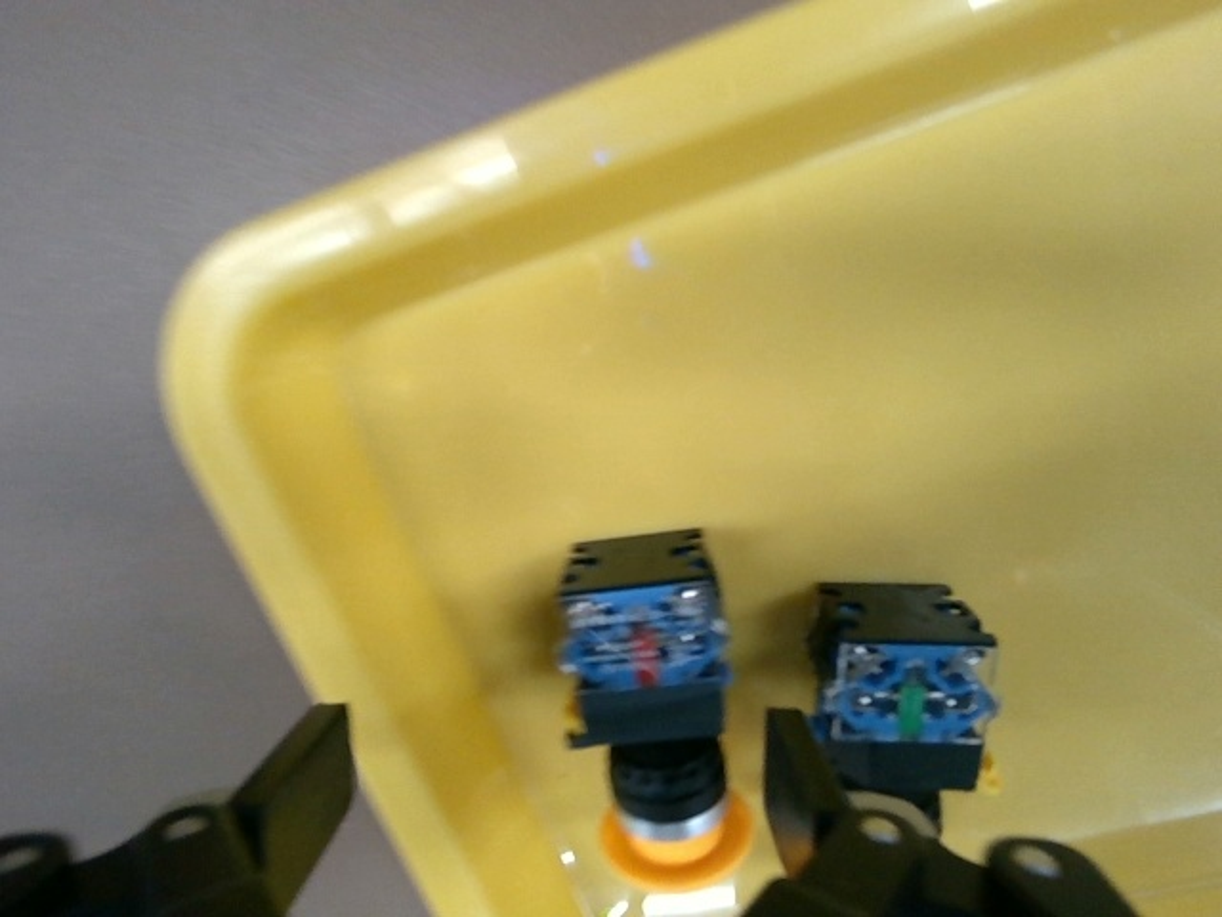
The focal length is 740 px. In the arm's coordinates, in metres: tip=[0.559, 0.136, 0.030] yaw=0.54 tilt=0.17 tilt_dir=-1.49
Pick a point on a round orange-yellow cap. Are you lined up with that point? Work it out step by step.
Round orange-yellow cap: pixel (661, 860)
Spot straight below the gripper: (569, 720)
Offset right in the image ≈ 0.021 m
Offset up in the image ≈ -0.039 m
Image right, in the arm's axes = (cos(yaw), sin(yaw)) = (cos(0.54), sin(0.54)) = (0.858, 0.514)
Image up, in the arm's axes = (-sin(yaw), cos(yaw)) = (-0.514, 0.858)
Move = offset right × image right + offset up × image up = 0.021 × (0.858, 0.514) + (-0.039) × (-0.514, 0.858) = (0.038, -0.023) m
New position = tip + move = (0.559, 0.136) + (0.038, -0.023) = (0.597, 0.113) m
Distance to move = √(0.038² + (-0.023)²) = 0.044 m
Lined up (within 0.02 m)? 0.044 ≥ 0.02, so no
